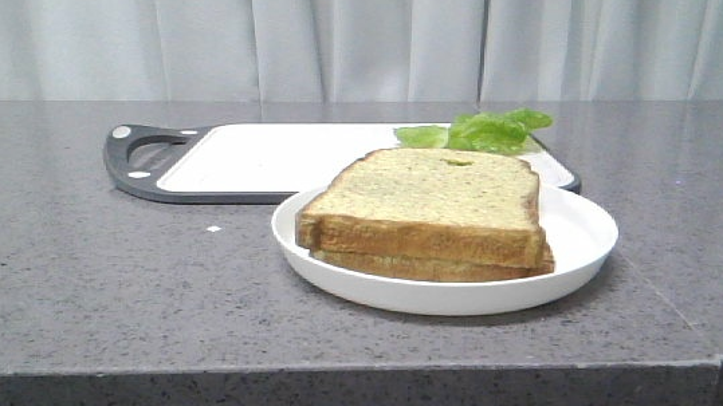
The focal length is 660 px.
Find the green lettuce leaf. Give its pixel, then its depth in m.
(502, 129), 0.542 m
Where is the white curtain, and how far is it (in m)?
(15, 34), 0.816 m
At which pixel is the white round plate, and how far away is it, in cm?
(581, 235), 37.4 cm
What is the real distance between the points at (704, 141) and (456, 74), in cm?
34.2
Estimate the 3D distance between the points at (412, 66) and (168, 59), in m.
0.31
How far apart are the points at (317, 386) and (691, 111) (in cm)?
78.1
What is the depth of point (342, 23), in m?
0.81
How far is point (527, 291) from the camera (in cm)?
28.4
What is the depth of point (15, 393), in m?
0.26
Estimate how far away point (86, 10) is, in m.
0.82
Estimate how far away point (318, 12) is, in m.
0.84
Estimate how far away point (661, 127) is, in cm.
89.3
